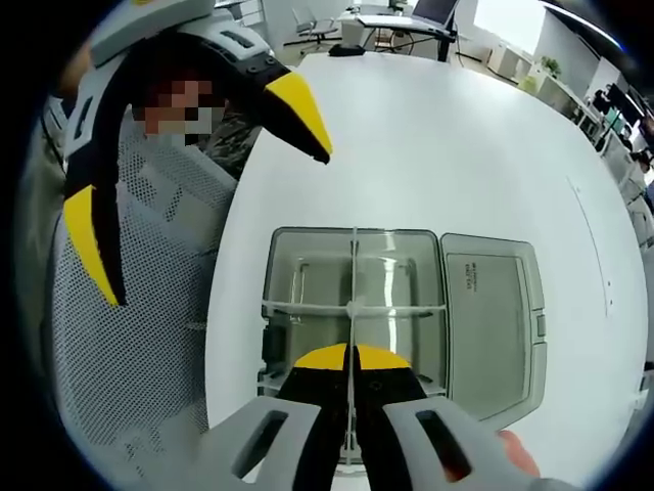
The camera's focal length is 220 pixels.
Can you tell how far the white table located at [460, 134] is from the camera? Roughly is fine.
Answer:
26 centimeters.
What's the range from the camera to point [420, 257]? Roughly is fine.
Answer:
16 centimeters.
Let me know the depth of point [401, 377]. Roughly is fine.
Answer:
7 centimeters.
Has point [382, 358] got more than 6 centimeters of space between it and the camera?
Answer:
Yes.
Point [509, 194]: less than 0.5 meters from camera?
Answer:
Yes.
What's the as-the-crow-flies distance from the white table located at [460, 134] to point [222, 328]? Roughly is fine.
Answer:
39 centimeters.
